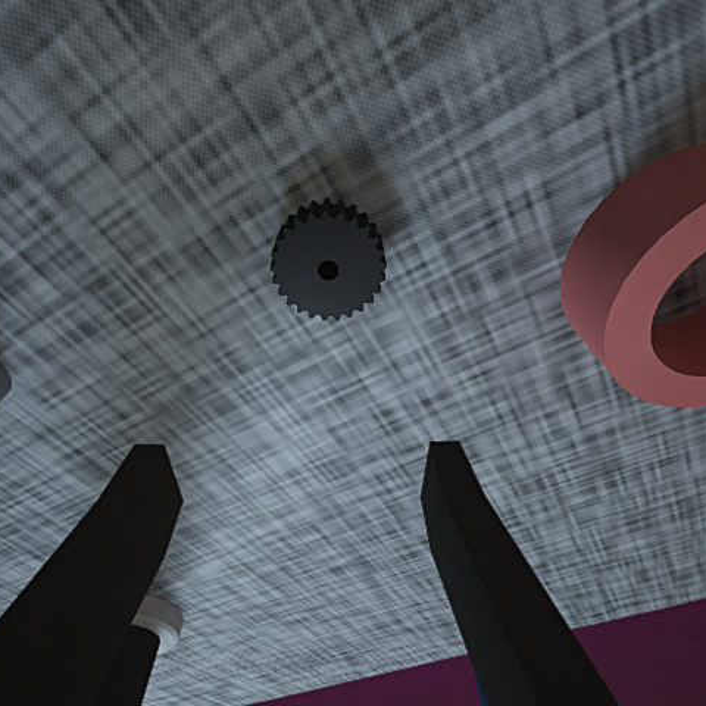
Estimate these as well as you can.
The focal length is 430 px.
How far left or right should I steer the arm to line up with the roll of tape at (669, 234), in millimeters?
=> 139 right
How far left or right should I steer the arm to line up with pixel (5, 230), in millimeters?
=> 152 left
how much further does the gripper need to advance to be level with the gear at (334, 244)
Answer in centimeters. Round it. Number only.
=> 11
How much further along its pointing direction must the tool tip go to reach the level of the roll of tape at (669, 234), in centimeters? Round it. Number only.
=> 8
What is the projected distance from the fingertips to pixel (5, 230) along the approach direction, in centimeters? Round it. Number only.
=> 14
